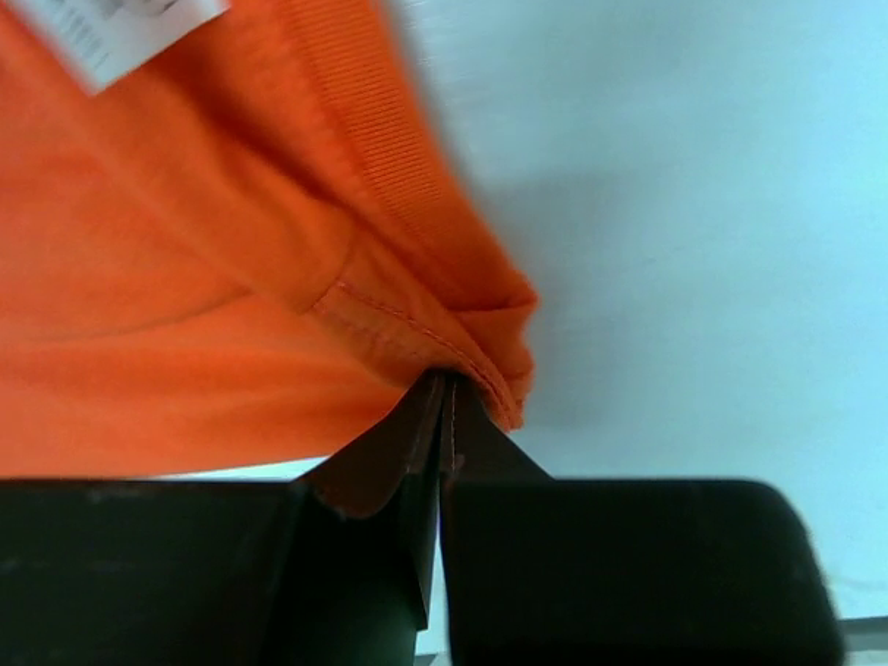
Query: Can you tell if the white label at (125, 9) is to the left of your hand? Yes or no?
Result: yes
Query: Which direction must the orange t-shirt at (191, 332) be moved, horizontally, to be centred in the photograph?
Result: right
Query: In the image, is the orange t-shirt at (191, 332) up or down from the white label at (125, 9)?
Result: down
